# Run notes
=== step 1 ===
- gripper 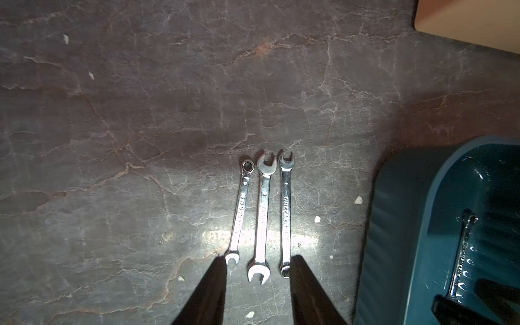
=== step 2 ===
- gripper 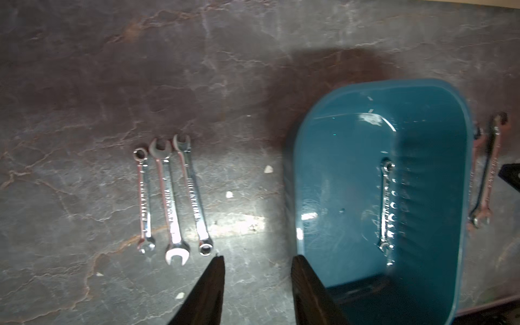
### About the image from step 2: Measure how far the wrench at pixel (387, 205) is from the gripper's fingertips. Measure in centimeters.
roughly 20.6 centimeters

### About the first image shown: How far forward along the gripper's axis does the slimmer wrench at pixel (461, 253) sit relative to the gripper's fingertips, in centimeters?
About 8.3 centimeters, forward only.

